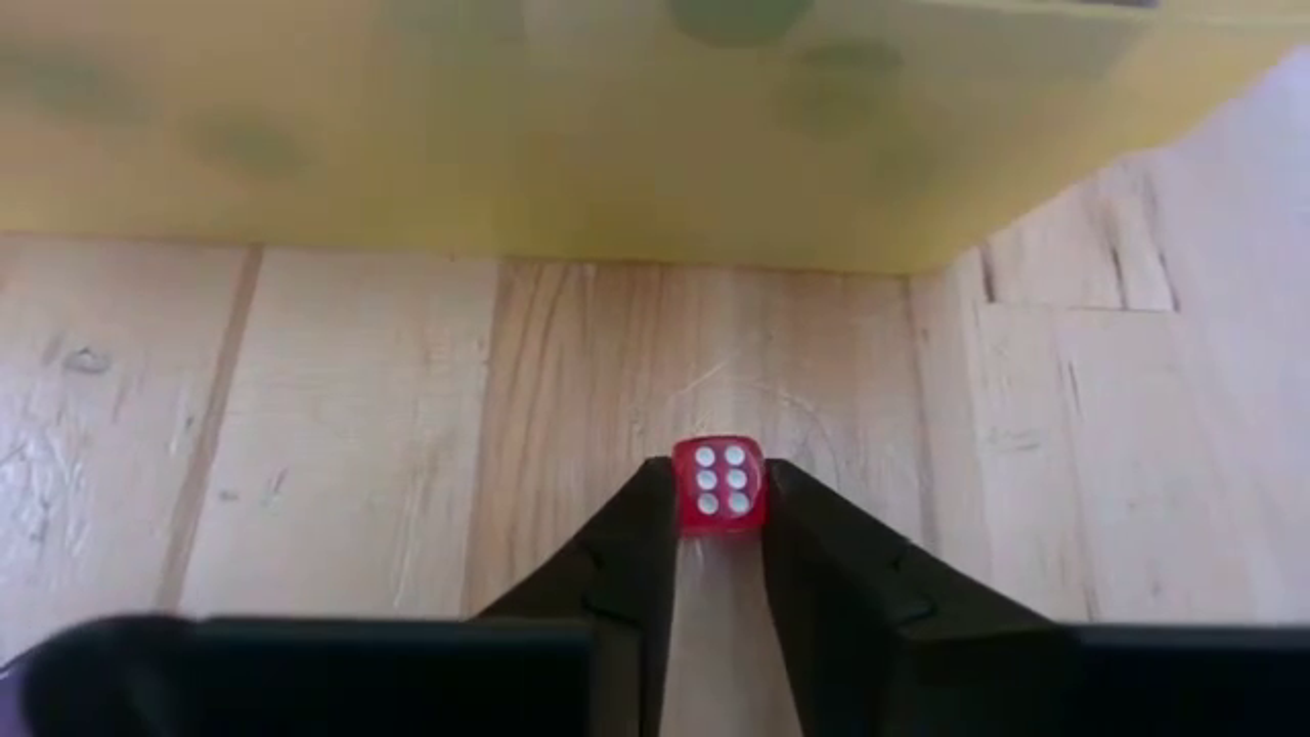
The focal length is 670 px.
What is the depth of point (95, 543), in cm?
10.5
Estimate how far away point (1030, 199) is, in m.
0.099
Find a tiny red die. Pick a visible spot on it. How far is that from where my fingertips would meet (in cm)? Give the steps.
Where the fingertips would meet: pixel (721, 484), depth ≈ 10.9 cm
Tiny red die: pixel (717, 488), depth ≈ 10.1 cm
Forward = object depth - fingertip depth = 10.1 - 10.9 = -0.8 cm
Right of the fingertips ≈ -0.1 cm
Down from the fingertips ≈ -0.1 cm
Straight-line distance = √(forward² + right² + down²) = √((-0.8)² + (-0.1)² + (-0.1)²) = 0.8 cm
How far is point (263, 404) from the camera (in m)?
0.114
